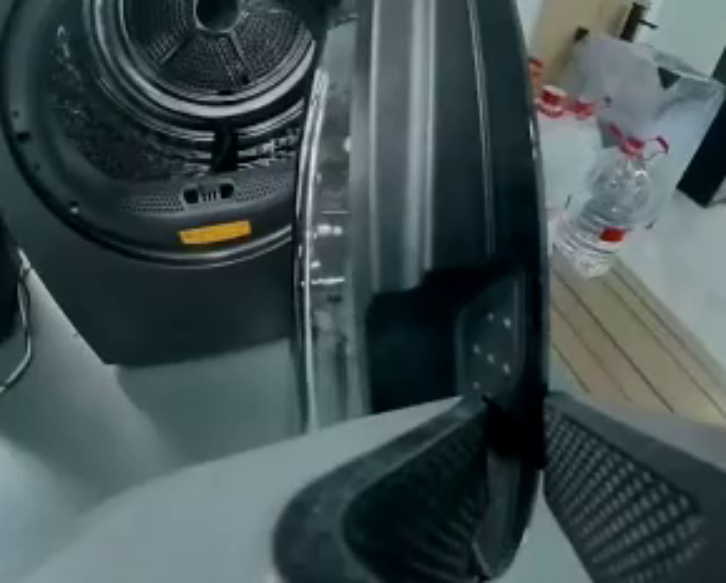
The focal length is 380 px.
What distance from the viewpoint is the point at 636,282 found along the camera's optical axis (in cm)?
115.4

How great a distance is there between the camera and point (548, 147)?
2.505ft

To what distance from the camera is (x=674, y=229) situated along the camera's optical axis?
60.19 inches

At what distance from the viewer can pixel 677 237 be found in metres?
1.489

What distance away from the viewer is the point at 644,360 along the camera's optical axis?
0.876 meters

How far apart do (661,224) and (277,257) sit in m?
1.922

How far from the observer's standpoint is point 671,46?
1.427 metres

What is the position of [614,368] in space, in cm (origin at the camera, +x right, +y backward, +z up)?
(62.6, -84.2, -22.8)

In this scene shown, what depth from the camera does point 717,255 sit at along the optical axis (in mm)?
1410

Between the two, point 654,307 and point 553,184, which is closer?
point 553,184

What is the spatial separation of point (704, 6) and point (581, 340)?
7.665ft

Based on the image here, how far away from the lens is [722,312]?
1.172 meters

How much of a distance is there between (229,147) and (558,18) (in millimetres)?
1281

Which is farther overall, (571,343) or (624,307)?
(624,307)

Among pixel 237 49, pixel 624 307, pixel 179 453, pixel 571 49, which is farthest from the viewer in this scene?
pixel 571 49

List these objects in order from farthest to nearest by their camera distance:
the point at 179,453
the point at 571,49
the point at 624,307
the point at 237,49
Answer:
1. the point at 571,49
2. the point at 624,307
3. the point at 237,49
4. the point at 179,453

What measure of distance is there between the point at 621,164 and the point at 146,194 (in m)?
1.159

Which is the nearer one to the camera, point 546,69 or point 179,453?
point 179,453

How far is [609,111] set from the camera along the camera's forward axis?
3.620 feet

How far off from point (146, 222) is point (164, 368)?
1.076 feet

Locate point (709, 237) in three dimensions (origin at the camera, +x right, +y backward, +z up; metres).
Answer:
(1.886, -1.504, 0.229)

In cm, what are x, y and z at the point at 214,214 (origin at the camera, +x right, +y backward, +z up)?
(-22.7, -58.8, 10.8)

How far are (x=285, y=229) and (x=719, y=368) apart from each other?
1.367 meters
